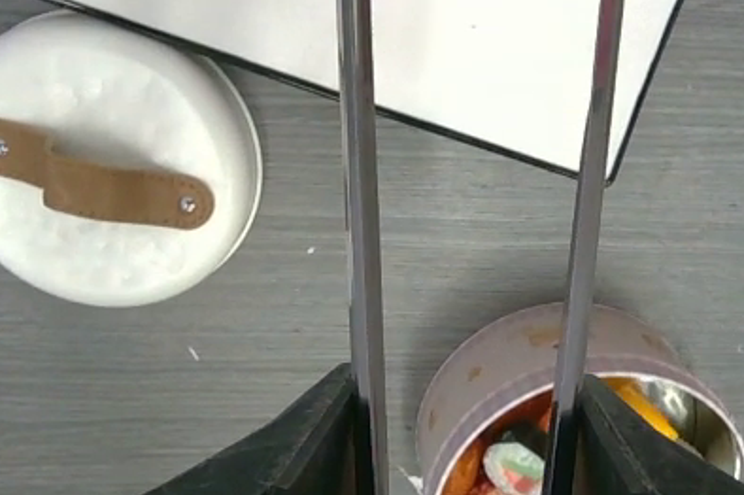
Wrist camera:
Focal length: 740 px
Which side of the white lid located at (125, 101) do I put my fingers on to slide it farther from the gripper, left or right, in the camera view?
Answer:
Right
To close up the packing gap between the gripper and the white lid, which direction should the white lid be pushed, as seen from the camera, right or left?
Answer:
Right
